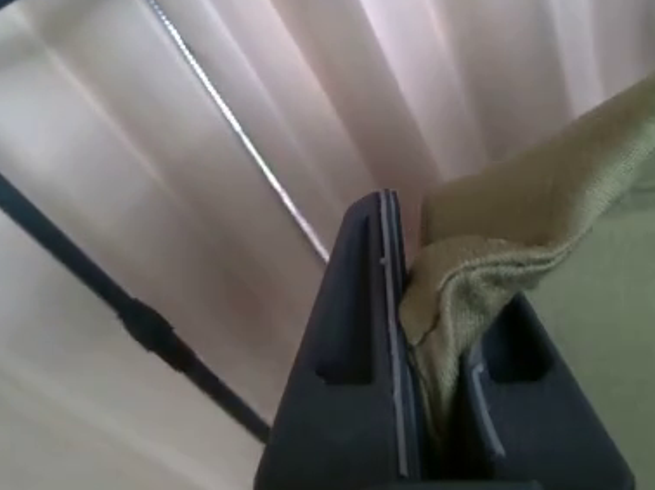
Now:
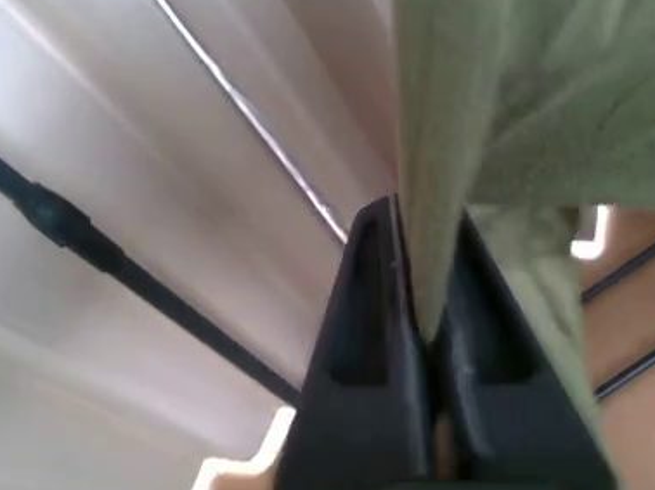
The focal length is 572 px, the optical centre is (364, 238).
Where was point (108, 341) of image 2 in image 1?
[157, 409]
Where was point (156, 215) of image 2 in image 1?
[216, 304]
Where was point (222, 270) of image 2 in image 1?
[266, 355]
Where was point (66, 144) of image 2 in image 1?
[151, 244]
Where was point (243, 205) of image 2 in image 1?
[292, 300]
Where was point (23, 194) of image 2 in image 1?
[125, 308]
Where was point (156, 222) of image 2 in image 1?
[215, 310]
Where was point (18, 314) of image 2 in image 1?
[85, 380]
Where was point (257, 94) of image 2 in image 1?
[317, 216]
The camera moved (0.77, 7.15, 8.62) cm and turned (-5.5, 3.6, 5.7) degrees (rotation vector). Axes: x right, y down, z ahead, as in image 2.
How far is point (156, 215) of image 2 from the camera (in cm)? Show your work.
Same point in image 1: (216, 304)
Lens distortion: small
Corrected for the turn = (216, 304) rotated by (5.5, -3.6, -5.7) degrees = (183, 266)
Disparity in y = 266 - 215 = 51 px
Pixels from centre = 266 - 238 = 28 px
Depth = (focal length * move down - pixels from centre * move ahead) / disparity = (572 * 7.15 - 28 * 8.62) / 51 = (4089.8 - 241.36) / 51 = 3848.44 / 51 = 75.5 cm
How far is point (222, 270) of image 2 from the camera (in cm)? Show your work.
Same point in image 1: (266, 355)
Lens distortion: small
Corrected for the turn = (266, 355) rotated by (5.5, -3.6, -5.7) degrees = (240, 311)
Disparity in y = 311 - 270 = 41 px
Pixels from centre = 311 - 238 = 73 px
Depth = (focal length * move down - pixels from centre * move ahead) / disparity = (572 * 7.15 - 73 * 8.62) / 41 = (4089.8 - 629.26) / 41 = 3460.54 / 41 = 84.4 cm
